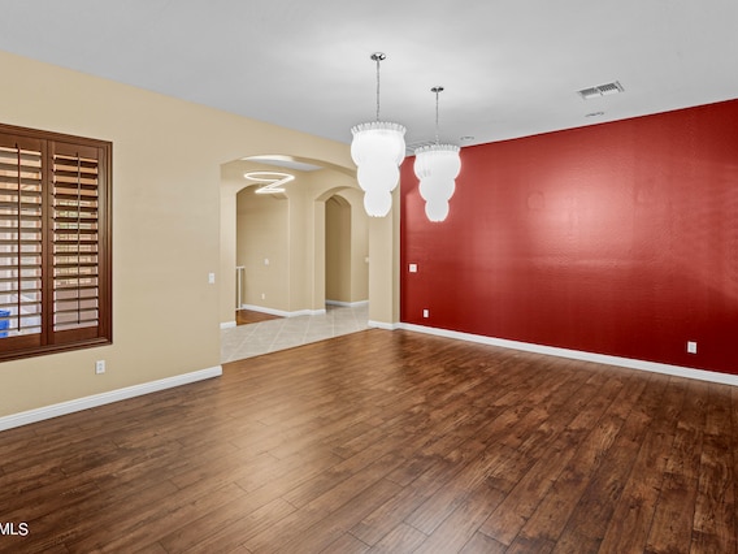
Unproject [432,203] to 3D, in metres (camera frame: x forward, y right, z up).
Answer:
(4.15, 0.61, 0.71)

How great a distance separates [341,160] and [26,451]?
4.97 m

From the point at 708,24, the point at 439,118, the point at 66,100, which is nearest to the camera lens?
the point at 708,24

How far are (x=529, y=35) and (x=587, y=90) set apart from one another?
1.51 metres

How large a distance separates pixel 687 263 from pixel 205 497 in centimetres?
542

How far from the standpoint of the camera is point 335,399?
408cm

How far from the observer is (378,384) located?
4.57 metres

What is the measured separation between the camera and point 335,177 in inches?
323

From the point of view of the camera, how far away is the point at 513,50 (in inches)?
134

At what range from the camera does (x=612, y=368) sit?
5.32 m

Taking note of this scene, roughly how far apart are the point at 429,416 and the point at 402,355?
81.4 inches

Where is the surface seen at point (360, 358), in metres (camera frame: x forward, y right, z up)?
(5.61, -0.12, -1.08)

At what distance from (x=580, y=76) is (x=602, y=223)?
2.19 meters

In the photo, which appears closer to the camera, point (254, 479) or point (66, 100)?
point (254, 479)

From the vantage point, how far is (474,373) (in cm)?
500

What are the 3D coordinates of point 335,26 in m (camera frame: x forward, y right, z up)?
(2.99, -0.24, 1.77)

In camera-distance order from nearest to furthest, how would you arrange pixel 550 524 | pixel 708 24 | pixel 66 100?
pixel 550 524 → pixel 708 24 → pixel 66 100

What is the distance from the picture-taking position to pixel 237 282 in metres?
9.56

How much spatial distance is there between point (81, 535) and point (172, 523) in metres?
0.43

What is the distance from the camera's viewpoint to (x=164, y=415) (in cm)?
365

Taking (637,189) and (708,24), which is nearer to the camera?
(708,24)

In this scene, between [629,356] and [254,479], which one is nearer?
[254,479]

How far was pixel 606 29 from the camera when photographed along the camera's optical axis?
10.3ft
